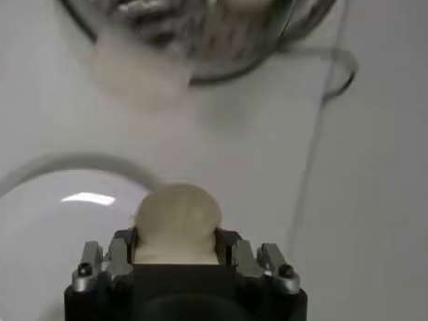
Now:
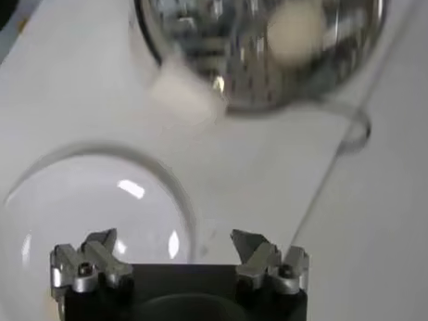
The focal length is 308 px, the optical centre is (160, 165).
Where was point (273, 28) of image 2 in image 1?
out of view
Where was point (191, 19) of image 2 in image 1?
out of view
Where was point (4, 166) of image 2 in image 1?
out of view
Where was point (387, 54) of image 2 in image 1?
out of view
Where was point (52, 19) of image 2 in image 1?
out of view
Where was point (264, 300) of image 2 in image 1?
on the gripper
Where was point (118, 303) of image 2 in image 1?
on the gripper
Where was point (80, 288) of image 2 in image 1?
on the gripper
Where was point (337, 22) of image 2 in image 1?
out of view
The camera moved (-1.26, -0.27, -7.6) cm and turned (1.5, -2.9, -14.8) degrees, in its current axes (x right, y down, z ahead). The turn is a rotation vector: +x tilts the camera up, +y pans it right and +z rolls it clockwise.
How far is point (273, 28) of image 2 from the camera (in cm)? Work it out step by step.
Match in image 1: out of view, so can't triangulate
Depth ≈ 38.4 cm
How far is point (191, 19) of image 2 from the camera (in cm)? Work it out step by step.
Match in image 1: out of view, so can't triangulate
Depth ≈ 37.7 cm
